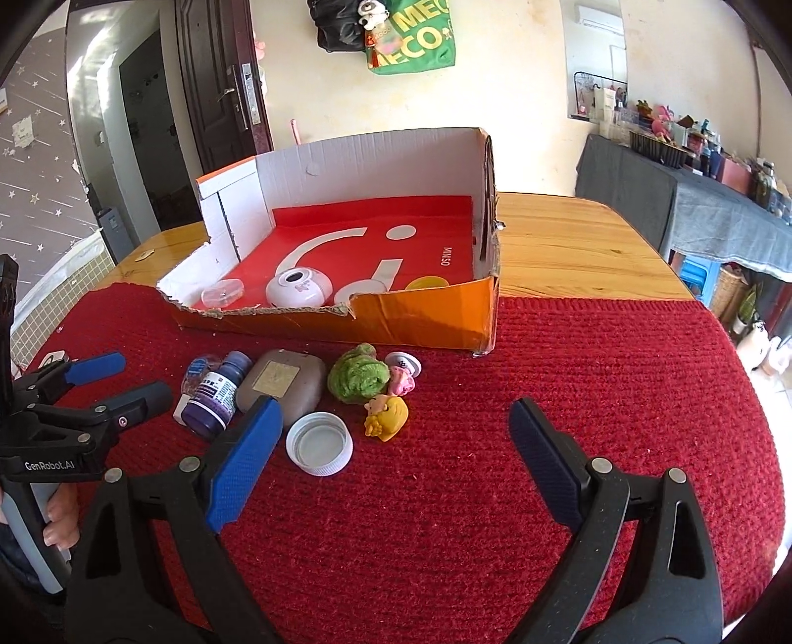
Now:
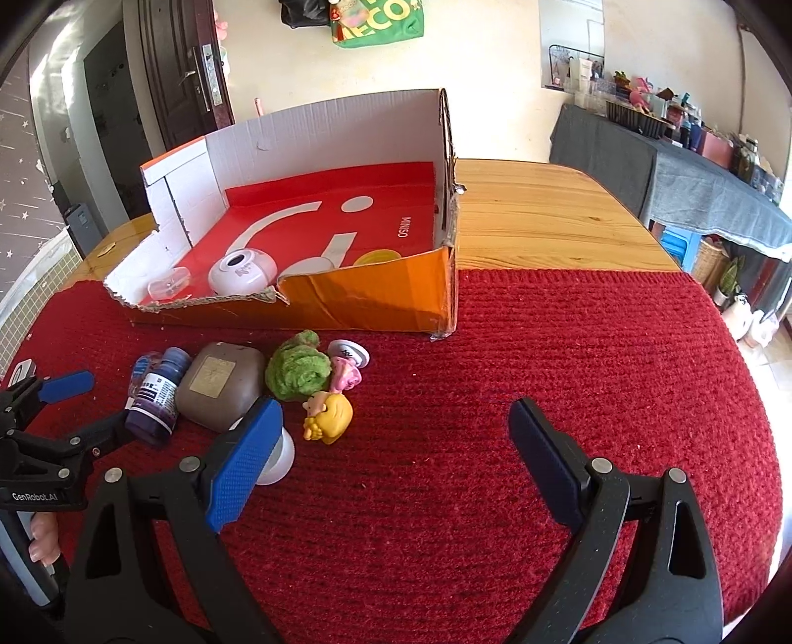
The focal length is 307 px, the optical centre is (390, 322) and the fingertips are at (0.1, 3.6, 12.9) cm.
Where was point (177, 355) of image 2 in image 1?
[238, 358]
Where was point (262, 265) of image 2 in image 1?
[320, 283]
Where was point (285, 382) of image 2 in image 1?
[349, 386]
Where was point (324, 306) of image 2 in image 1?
[386, 323]
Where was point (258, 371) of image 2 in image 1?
[321, 376]
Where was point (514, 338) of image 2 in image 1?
[543, 356]
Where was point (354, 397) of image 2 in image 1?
[407, 402]
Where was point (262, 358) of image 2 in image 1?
[323, 365]
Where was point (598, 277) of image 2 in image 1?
[617, 305]
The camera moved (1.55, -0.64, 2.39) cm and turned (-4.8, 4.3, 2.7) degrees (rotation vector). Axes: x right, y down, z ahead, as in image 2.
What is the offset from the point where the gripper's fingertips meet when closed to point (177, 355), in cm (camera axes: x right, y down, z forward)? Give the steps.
Same point in image 1: (238, 358)
Lens distortion: too large to triangulate
Depth ≈ 15.5 cm
Right of the camera ≈ -13.0 cm
Down from the camera ≈ 2.0 cm
From the fingertips = (right, down, depth) - fingertips = (-13.0, 2.0, 15.5) - (0.1, 3.6, 12.9) = (-13.1, -1.6, 2.6) cm
Between the fingers? no
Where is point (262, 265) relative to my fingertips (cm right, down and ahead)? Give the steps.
Same point in image 1: (320, 283)
Lens distortion: too large to triangulate
Depth ≈ 20.5 cm
Right of the camera ≈ -9.2 cm
Down from the camera ≈ -4.1 cm
From the fingertips = (right, down, depth) - fingertips = (-9.2, -4.1, 20.5) - (0.1, 3.6, 12.9) = (-9.3, -7.7, 7.6) cm
Between the fingers? no
